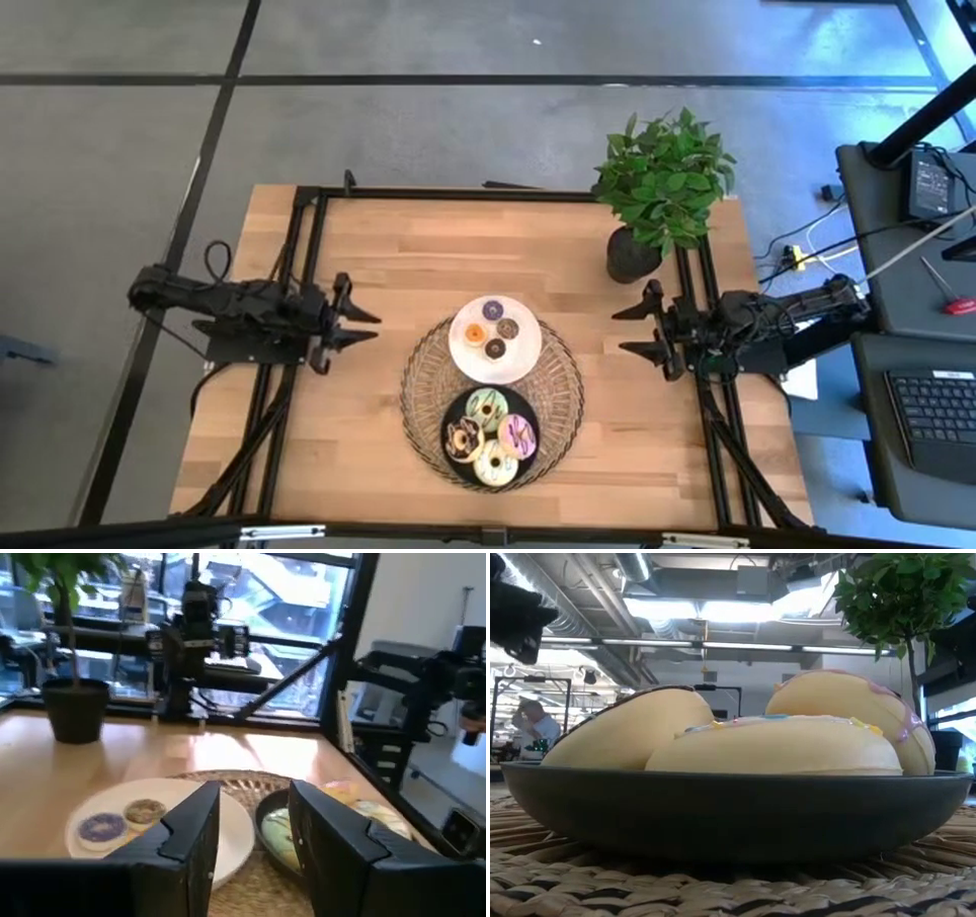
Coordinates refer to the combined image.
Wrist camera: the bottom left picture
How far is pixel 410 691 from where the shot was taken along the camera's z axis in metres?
0.77

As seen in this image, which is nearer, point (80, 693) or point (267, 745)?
point (80, 693)

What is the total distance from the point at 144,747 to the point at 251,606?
9.265 ft

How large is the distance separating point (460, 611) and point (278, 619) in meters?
1.46

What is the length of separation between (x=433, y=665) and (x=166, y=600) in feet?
3.33

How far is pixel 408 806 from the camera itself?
48.8cm

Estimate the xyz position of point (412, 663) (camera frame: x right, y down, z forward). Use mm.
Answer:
(371, -157, 734)

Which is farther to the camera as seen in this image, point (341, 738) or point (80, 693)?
point (341, 738)

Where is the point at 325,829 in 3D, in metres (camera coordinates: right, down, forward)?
(0.019, 0.022, 0.078)

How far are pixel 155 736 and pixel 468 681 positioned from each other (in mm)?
555

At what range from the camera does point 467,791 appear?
8.001ft

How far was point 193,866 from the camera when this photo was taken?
0.06m

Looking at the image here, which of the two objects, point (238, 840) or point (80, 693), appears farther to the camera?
point (80, 693)

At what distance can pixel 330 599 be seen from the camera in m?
3.24

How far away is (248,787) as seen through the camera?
47.5 cm

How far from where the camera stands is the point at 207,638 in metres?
0.57

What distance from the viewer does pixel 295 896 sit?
29.4cm
